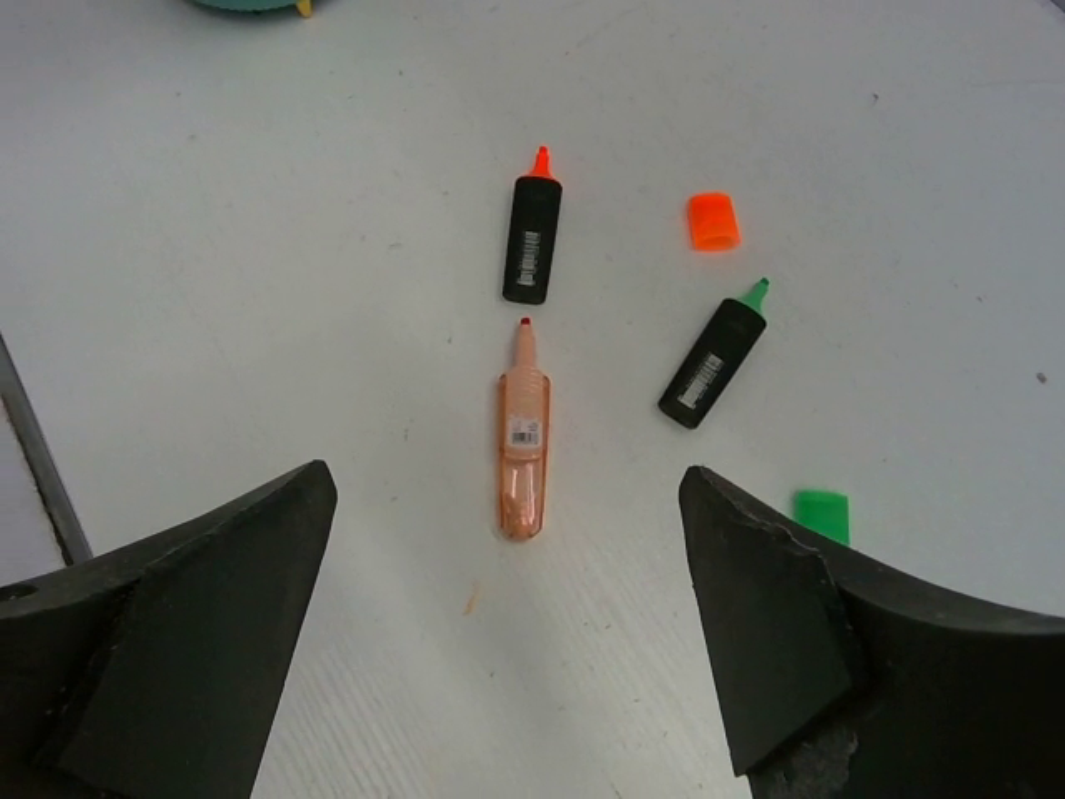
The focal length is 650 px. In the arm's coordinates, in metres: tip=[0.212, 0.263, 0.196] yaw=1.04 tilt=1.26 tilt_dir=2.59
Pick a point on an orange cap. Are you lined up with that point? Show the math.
Orange cap: at (711, 217)
Spot straight below the gripper: (496, 578)
Gap right in the image: about 0.118 m
Gap up in the image: about 0.202 m
Image right, in the arm's axes = (cos(yaw), sin(yaw)) = (cos(1.04), sin(1.04)) = (0.506, 0.862)
Image up, in the arm's axes = (-sin(yaw), cos(yaw)) = (-0.862, 0.506)
Move = gap right * image right + gap up * image up = 0.118 * (0.506, 0.862) + 0.202 * (-0.862, 0.506) = (-0.114, 0.204) m
New position = tip + move = (0.212, 0.263) + (-0.114, 0.204) = (0.098, 0.467) m
Length of the move = sqrt((-0.114)^2 + 0.204^2) = 0.234 m
Lined up (within 0.02 m)? 0.234 >= 0.02, so no
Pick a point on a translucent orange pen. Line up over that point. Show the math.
Translucent orange pen: at (523, 387)
Spot straight below the gripper: (496, 578)
Gap right in the image: about 0.011 m
Gap up in the image: about 0.094 m
Image right, in the arm's axes = (cos(yaw), sin(yaw)) = (cos(1.04), sin(1.04)) = (0.506, 0.862)
Image up, in the arm's axes = (-sin(yaw), cos(yaw)) = (-0.862, 0.506)
Move = gap right * image right + gap up * image up = 0.011 * (0.506, 0.862) + 0.094 * (-0.862, 0.506) = (-0.075, 0.057) m
New position = tip + move = (0.212, 0.263) + (-0.075, 0.057) = (0.137, 0.320) m
Length of the move = sqrt((-0.075)^2 + 0.057^2) = 0.094 m
Already lined up (within 0.02 m)? 0.094 >= 0.02, so no
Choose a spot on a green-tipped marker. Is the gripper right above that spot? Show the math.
Green-tipped marker: at (734, 328)
Spot straight below the gripper: (496, 578)
Gap right in the image: about 0.124 m
Gap up in the image: about 0.128 m
Image right, in the arm's axes = (cos(yaw), sin(yaw)) = (cos(1.04), sin(1.04)) = (0.506, 0.862)
Image up, in the arm's axes = (-sin(yaw), cos(yaw)) = (-0.862, 0.506)
Move = gap right * image right + gap up * image up = 0.124 * (0.506, 0.862) + 0.128 * (-0.862, 0.506) = (-0.048, 0.172) m
New position = tip + move = (0.212, 0.263) + (-0.048, 0.172) = (0.164, 0.435) m
Length of the move = sqrt((-0.048)^2 + 0.172^2) = 0.179 m
Lined up (within 0.02 m)? 0.179 >= 0.02, so no
